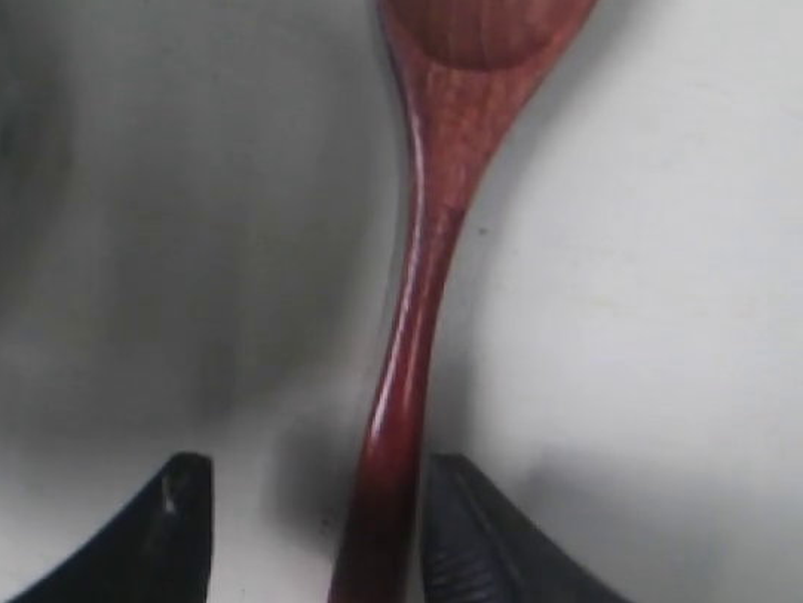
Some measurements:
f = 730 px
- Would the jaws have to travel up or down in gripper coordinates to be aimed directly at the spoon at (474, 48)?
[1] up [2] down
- 1
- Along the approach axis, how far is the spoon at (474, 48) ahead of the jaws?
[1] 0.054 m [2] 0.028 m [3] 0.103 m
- 2
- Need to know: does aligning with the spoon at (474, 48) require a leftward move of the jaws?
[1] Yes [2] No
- 2
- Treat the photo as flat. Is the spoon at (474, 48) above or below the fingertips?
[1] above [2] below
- 1
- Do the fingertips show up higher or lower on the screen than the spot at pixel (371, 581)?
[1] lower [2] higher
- 2
